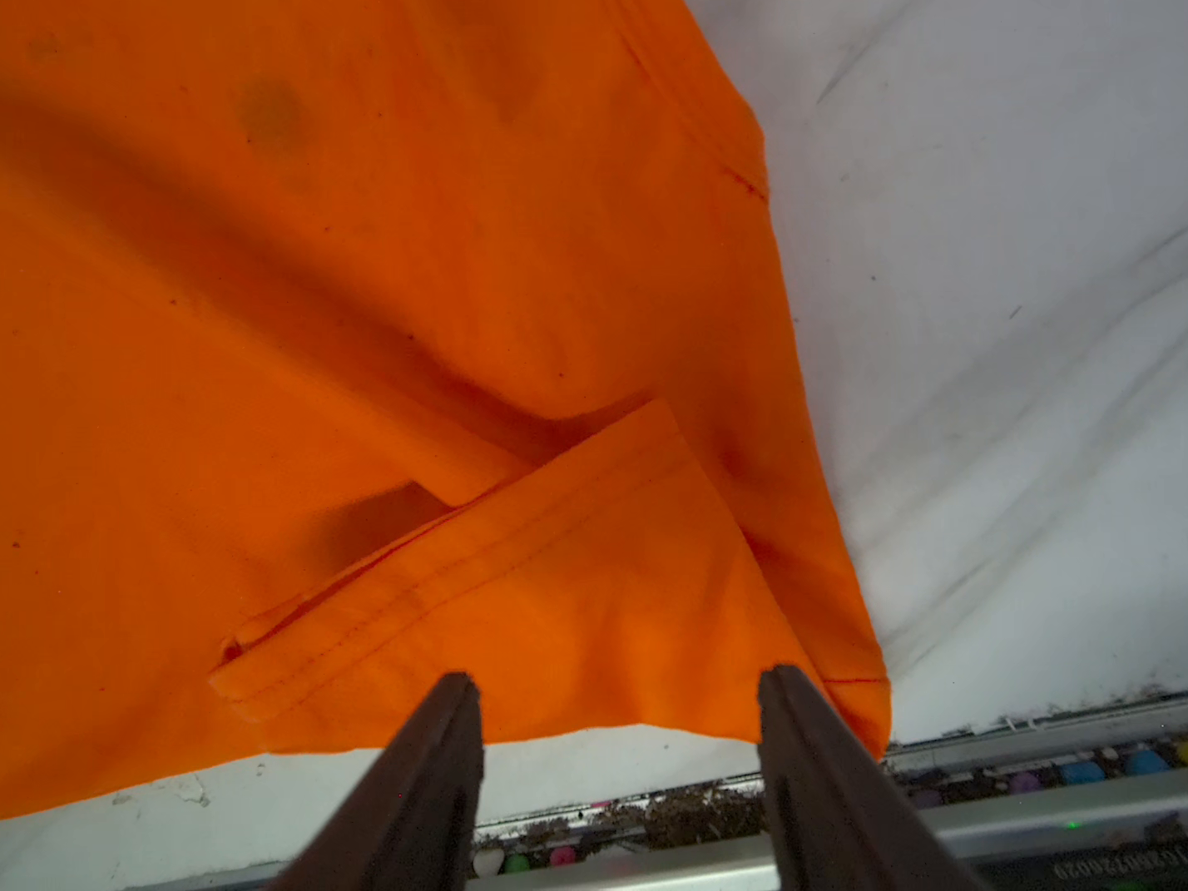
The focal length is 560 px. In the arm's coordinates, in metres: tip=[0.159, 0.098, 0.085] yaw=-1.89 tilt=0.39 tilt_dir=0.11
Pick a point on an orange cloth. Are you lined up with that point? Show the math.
Orange cloth: at (317, 383)
Spot straight below the gripper: (654, 564)
Gap right in the image ~ -0.093 m
Gap up in the image ~ 0.044 m
Image right, in the arm's axes = (cos(yaw), sin(yaw)) = (cos(-1.89), sin(-1.89)) = (-0.314, -0.949)
Image up, in the arm's axes = (-sin(yaw), cos(yaw)) = (0.949, -0.314)
Move = gap right * image right + gap up * image up = -0.093 * (-0.314, -0.949) + 0.044 * (0.949, -0.314) = (0.071, 0.074) m
New position = tip + move = (0.159, 0.098) + (0.071, 0.074) = (0.230, 0.172) m
Distance to move = sqrt(0.071**2 + 0.074**2) = 0.103 m
Lined up (within 0.02 m)? 0.103 >= 0.02, so no
